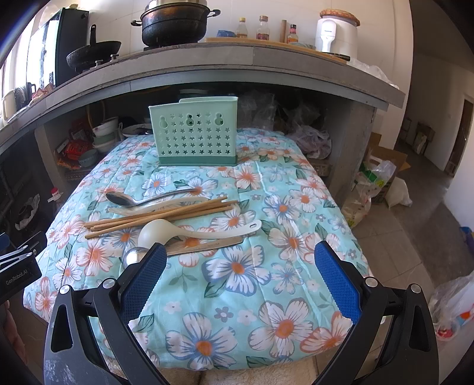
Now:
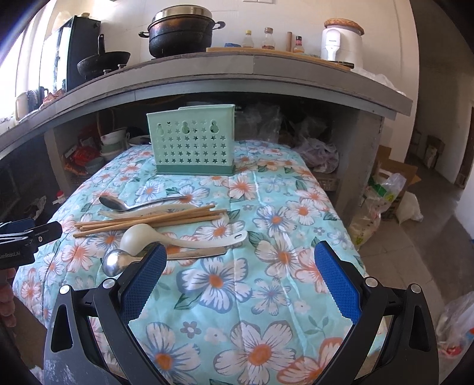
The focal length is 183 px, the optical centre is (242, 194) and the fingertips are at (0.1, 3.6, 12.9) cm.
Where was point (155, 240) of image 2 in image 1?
[173, 234]
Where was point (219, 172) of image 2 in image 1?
[223, 162]
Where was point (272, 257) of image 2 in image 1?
[284, 242]
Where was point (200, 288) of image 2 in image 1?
[224, 275]
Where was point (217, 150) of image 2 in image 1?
[221, 141]
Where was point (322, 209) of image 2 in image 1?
[321, 197]
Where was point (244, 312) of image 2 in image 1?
[268, 293]
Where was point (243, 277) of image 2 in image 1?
[260, 262]
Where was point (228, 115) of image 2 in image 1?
[232, 107]
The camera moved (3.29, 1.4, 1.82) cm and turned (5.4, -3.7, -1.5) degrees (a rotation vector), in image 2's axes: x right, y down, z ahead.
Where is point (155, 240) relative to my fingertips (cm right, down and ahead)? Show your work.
Same point in image 1: (173, 234)
Lens distortion: too large to triangulate
Estimated depth: about 20.0 cm
Right of the camera: about -10.7 cm
Down from the camera: about 5.5 cm
From the fingertips = (right, down, depth) - fingertips = (-10.7, 5.5, 20.0) - (0.1, 3.6, 12.9) = (-10.8, 1.9, 7.1) cm
Between the fingers? no
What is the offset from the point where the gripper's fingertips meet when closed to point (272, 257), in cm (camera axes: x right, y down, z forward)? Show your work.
Same point in image 1: (284, 242)
Lens distortion: small
Corrected for the turn = (284, 242) rotated by (-5.4, 3.7, 1.5) degrees = (297, 263)
Shift in x = 297 - 272 = 25 px
Pixels from centre = 297 - 242 = 55 px
Depth = (focal length * move right - pixels from centre * move ahead) / shift = (183 * 3.29 - 55 * 1.82) / 25 = (602.07 - 100.1) / 25 = 501.97 / 25 = 20.1 cm
Right of the camera: about 3.5 cm
Down from the camera: about 7.2 cm
From the fingertips = (right, down, depth) - fingertips = (3.5, 7.2, 20.1) - (0.1, 3.6, 12.9) = (3.4, 3.6, 7.2) cm
Between the fingers? no
